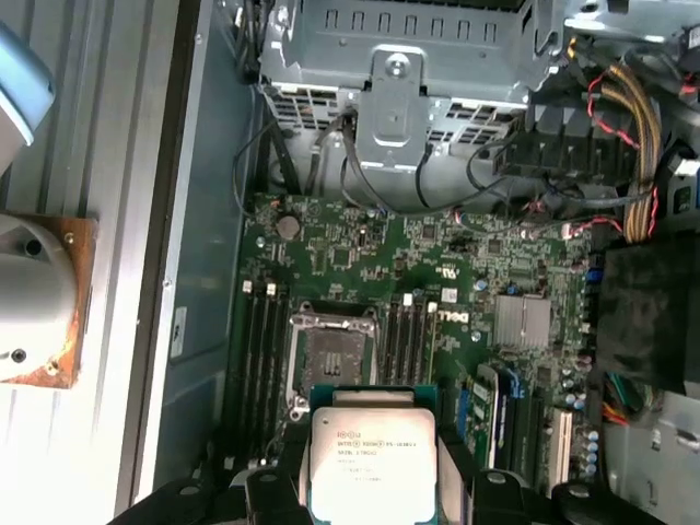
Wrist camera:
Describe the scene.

A gripper at the bottom of the view holds a processor over an open computer case. Inside the case are a green circuit board, bundles of cables and metal brackets. A ridged metallic surface lies to the left of the case.

Distance of the short white logo located at <454, 317> relative to the green motherboard located at <361, 264>? Round it.

9 centimeters

depth from camera for the point located at <371, 448>
Round it.

15 centimeters

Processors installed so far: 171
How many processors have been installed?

171 processors

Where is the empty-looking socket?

It is on the green motherboard, between two banks of memory slots.

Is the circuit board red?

No, it's green.

